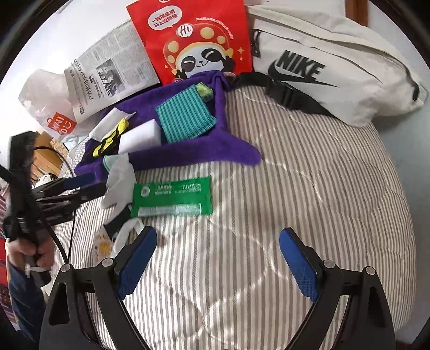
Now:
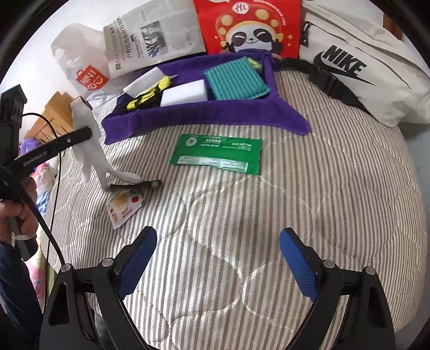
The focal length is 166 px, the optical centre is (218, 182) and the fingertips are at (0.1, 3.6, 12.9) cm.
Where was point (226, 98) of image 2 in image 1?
[175, 139]
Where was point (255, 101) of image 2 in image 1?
[199, 139]
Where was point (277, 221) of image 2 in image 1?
[227, 262]
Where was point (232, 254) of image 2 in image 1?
[189, 292]
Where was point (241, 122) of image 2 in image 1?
[192, 161]
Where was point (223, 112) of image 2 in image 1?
[173, 155]
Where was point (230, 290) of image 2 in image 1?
[194, 322]
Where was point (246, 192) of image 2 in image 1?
[197, 236]
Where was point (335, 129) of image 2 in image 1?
[293, 149]
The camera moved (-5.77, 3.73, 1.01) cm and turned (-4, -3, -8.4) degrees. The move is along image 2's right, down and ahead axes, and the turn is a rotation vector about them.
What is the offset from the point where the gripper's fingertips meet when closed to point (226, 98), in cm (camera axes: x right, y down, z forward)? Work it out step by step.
In image 1: (175, 139)
Lens distortion: too large to triangulate
Depth by eye ~ 24.3 cm
Right of the camera ~ 1.4 cm
Down from the camera ~ -13.5 cm
From the fingertips = (right, down, depth) - fingertips = (1.4, -13.5, 24.3) - (0.1, 3.6, 12.9) = (1.3, -17.1, 11.4) cm
Between the fingers? no
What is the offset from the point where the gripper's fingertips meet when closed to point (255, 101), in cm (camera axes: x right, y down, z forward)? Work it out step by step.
In image 1: (199, 139)
Lens distortion: too large to triangulate
Depth by eye ~ 20.8 cm
Right of the camera ~ 5.3 cm
Down from the camera ~ -11.5 cm
From the fingertips = (right, down, depth) - fingertips = (5.3, -11.5, 20.8) - (0.1, 3.6, 12.9) = (5.2, -15.1, 7.9) cm
Between the fingers? no
